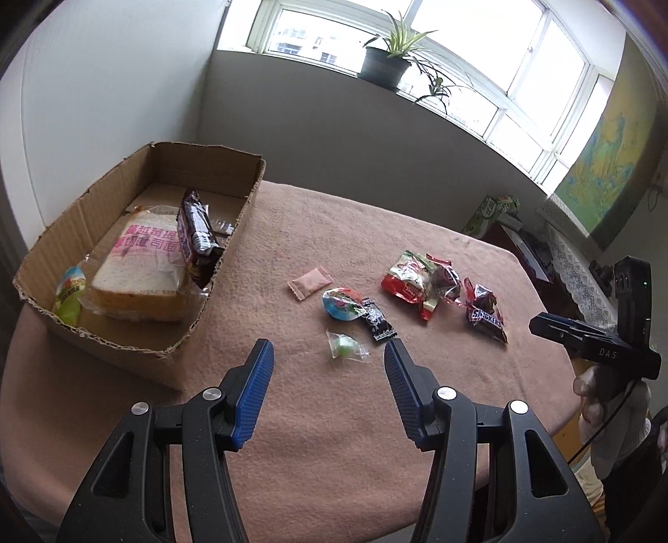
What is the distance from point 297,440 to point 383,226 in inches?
12.56

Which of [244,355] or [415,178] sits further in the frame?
[415,178]

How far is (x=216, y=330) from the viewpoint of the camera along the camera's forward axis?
18.8 centimetres

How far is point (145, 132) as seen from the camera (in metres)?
0.331

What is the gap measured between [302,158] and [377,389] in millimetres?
743

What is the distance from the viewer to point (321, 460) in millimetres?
148

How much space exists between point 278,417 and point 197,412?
0.110 m

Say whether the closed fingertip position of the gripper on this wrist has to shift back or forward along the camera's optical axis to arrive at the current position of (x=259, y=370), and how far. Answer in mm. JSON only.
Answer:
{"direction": "back", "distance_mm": 32}

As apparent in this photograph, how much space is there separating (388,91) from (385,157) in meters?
0.233

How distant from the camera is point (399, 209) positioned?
0.948 meters

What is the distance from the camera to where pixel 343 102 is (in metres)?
0.631

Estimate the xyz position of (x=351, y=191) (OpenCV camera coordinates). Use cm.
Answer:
(8.0, -30.3, 87.0)

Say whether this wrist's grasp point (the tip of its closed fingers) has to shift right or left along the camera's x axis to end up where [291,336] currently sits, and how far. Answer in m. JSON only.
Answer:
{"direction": "left", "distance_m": 0.031}

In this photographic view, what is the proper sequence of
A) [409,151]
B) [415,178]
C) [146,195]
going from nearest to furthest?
[146,195]
[409,151]
[415,178]

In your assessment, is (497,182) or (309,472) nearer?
(309,472)

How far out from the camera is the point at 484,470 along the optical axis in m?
0.161

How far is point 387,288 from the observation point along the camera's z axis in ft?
0.936

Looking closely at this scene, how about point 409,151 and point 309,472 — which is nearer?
point 309,472

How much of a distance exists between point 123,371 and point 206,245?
0.116 metres

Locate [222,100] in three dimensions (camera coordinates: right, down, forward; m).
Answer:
(-0.312, -0.516, 0.575)

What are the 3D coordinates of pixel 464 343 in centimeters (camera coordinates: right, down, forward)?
(16.2, 8.0, 27.1)

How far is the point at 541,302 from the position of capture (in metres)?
0.429

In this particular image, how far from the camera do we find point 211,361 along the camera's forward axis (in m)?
0.171

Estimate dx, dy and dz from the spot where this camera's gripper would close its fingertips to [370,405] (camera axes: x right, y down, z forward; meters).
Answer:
(0.034, 0.069, 0.058)

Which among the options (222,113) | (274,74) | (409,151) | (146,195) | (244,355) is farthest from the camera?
(409,151)

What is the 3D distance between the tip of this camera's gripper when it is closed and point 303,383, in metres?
0.075

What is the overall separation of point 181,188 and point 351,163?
2.044 ft
